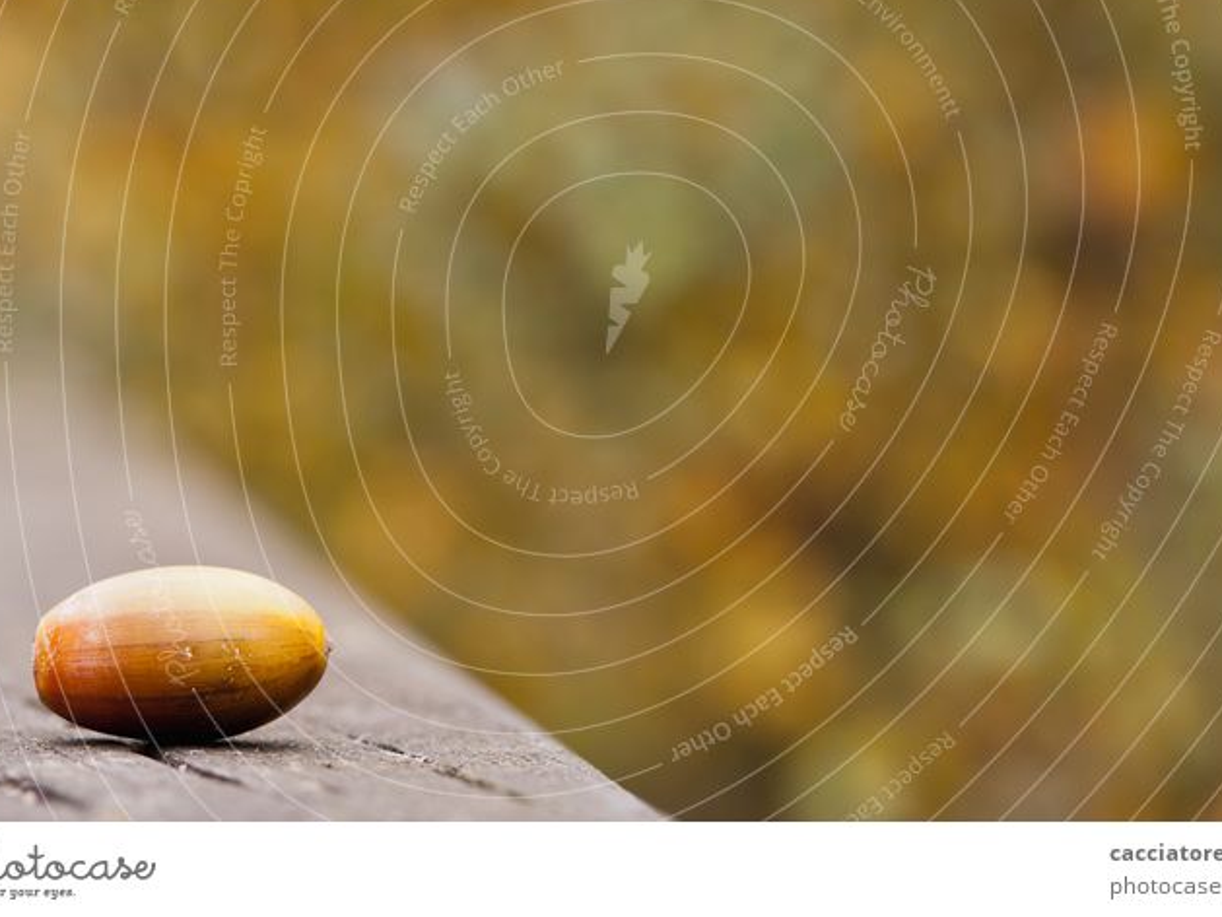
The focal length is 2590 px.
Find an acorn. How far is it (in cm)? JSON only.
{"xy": [177, 653], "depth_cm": 23.8}
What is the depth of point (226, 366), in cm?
31.9
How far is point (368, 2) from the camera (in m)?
0.316
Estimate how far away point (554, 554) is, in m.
0.321
